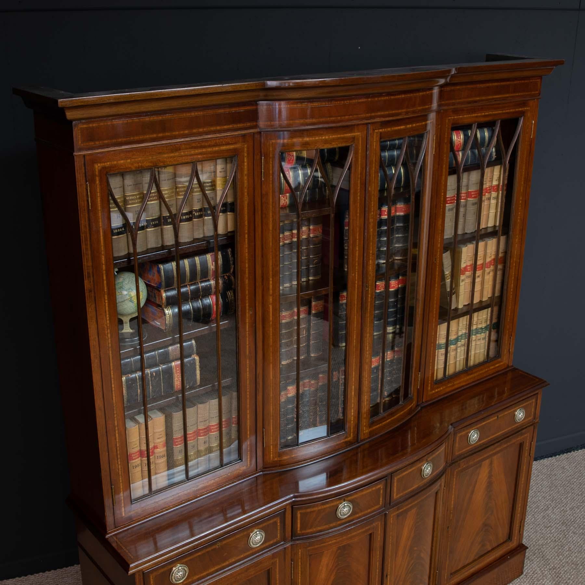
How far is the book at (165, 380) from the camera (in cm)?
195.0
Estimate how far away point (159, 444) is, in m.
2.002
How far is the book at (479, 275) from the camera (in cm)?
257.0
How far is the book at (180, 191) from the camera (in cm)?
181.3
